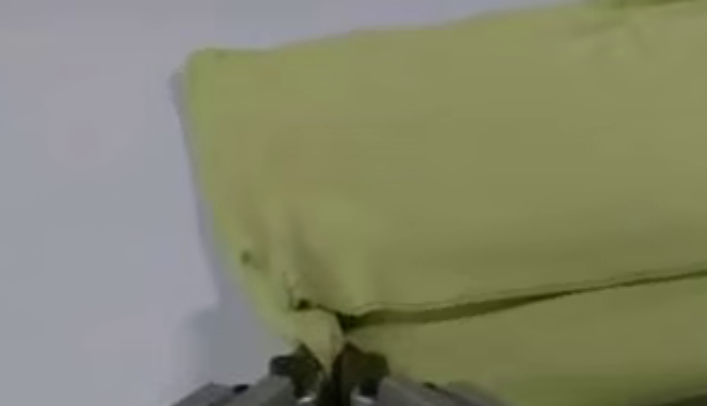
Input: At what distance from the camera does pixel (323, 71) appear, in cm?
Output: 40.2cm, roughly.
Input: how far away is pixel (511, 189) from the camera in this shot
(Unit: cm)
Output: Its depth is about 32.0cm.
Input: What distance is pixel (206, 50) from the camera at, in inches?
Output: Somewhere near 16.7in.
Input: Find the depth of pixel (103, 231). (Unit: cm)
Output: Close to 31.7cm.
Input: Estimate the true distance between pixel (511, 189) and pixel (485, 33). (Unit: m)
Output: About 0.152m.
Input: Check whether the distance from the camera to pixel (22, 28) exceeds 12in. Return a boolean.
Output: True
